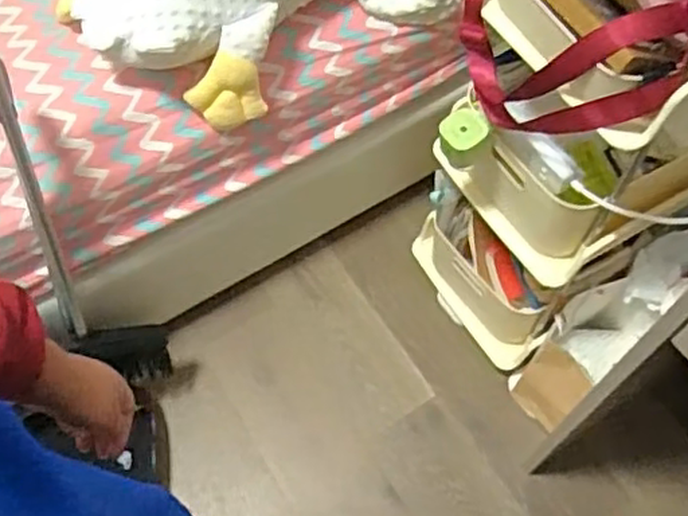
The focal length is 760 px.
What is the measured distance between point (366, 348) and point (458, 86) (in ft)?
1.65

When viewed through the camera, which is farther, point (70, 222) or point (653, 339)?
point (70, 222)

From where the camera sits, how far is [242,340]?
142.2 centimetres

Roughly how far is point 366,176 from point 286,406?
44.0 centimetres

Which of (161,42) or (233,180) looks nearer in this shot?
(161,42)

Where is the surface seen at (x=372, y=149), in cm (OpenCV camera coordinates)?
(5.0, -20.0, 136.8)

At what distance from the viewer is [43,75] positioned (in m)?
1.06

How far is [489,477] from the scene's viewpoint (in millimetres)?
1329

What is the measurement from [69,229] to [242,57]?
0.35m

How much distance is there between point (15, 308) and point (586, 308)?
0.99m

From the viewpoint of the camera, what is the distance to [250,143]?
113.2cm

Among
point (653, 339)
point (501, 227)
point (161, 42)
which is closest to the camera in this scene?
point (653, 339)

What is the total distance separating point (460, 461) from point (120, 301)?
0.62 m

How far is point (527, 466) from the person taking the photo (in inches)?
52.27

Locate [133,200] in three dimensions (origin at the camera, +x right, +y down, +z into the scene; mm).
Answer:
(-309, -86, 1093)

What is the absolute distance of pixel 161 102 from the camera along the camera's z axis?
1058mm

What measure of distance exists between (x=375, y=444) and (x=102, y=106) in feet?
2.39

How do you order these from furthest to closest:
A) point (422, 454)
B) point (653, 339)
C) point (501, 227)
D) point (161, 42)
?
1. point (422, 454)
2. point (501, 227)
3. point (161, 42)
4. point (653, 339)

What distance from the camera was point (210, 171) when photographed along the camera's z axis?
3.712ft

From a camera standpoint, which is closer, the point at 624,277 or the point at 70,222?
the point at 70,222

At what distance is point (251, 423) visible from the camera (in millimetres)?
1355

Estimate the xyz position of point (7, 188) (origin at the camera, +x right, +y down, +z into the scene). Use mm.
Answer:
(-454, -94, 991)

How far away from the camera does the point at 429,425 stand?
4.506 feet
